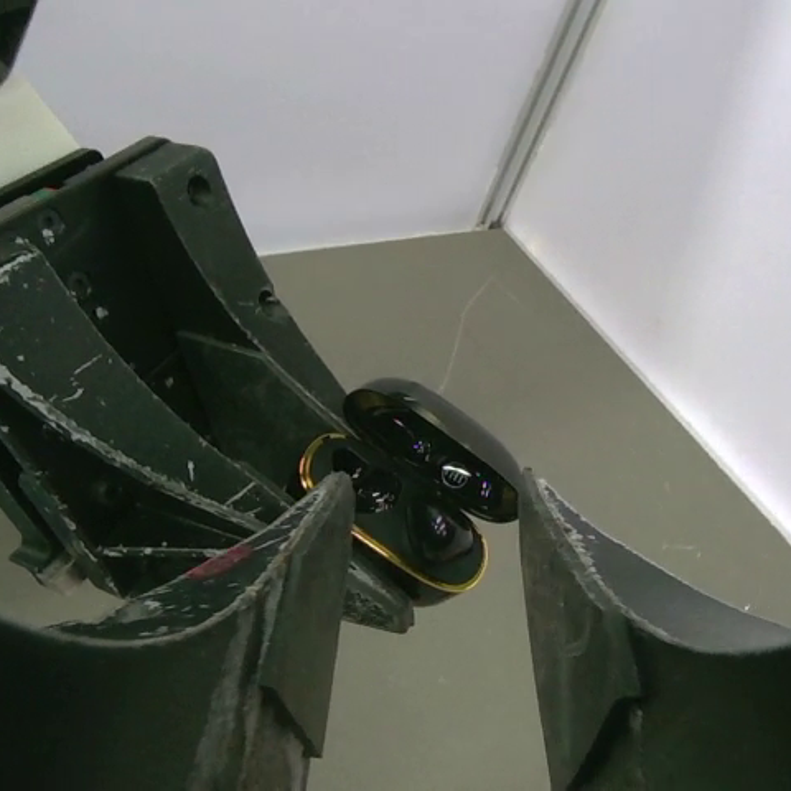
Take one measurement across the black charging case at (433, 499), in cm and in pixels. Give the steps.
Real span ≈ 5.2 cm
Edges: (343, 411), (487, 551)
Apparent span = √((487 - 343)² + (551 - 411)²) = 201 px
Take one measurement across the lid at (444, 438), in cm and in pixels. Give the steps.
Real span ≈ 1.9 cm
Edges: (420, 472), (464, 412)
Apparent span = √((464 - 420)² + (472 - 412)²) = 74 px
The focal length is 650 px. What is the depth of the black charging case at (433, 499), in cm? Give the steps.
Distance = focal length × real span / apparent span = 650 × 5.2 / 201 = 16.8 cm
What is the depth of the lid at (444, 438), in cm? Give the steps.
Distance = focal length × real span / apparent span = 650 × 1.9 / 74 = 16.7 cm
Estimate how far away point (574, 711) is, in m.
0.090
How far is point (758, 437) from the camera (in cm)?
72.1
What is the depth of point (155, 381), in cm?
17.0
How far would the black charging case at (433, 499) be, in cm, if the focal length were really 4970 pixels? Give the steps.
Distance = focal length × real span / apparent span = 4970 × 5.2 / 201 = 128.6 cm
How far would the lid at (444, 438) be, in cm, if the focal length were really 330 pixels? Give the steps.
Distance = focal length × real span / apparent span = 330 × 1.9 / 74 = 8.5 cm
